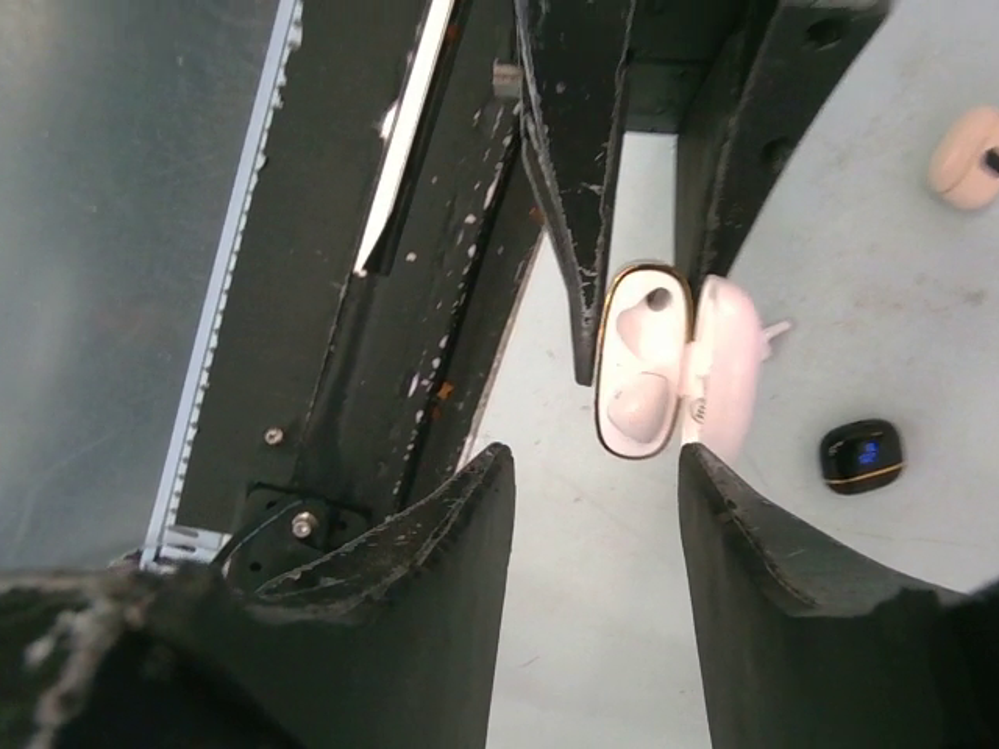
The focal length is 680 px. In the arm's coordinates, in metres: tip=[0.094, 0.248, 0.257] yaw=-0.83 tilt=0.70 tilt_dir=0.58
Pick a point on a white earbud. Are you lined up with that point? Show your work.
White earbud: pixel (639, 406)
Going straight down, the gripper lands at: (543, 323)
Error right in the image ≈ 0.016 m
Error up in the image ≈ 0.003 m
Image right, in the arm's axes = (cos(yaw), sin(yaw)) = (cos(-0.83), sin(-0.83)) = (0.675, -0.738)
Image up, in the arm's axes = (-sin(yaw), cos(yaw)) = (0.738, 0.675)
Move = error right · image right + error up · image up = 0.016 · (0.675, -0.738) + 0.003 · (0.738, 0.675) = (0.013, -0.010) m
Target = tip + move = (0.094, 0.248) + (0.013, -0.010) = (0.107, 0.238) m
Distance to move = √(0.013² + (-0.010)²) = 0.016 m
Lined up (within 0.02 m)? 0.016 < 0.02, so yes
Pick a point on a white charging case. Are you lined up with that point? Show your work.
White charging case: pixel (676, 365)
Going straight down, the gripper lands at: (543, 323)
Error right in the image ≈ 0.026 m
Error up in the image ≈ 0.014 m (measured parallel to the ground, though from here the point appears below the landing spot)
Image right, in the arm's axes = (cos(yaw), sin(yaw)) = (cos(-0.83), sin(-0.83)) = (0.675, -0.738)
Image up, in the arm's axes = (-sin(yaw), cos(yaw)) = (0.738, 0.675)
Move = error right · image right + error up · image up = 0.026 · (0.675, -0.738) + 0.014 · (0.738, 0.675) = (0.028, -0.010) m
Target = tip + move = (0.094, 0.248) + (0.028, -0.010) = (0.122, 0.238) m
Distance to move = √(0.028² + (-0.010)²) = 0.030 m
Lined up (within 0.02 m)? 0.030 ≥ 0.02, so no
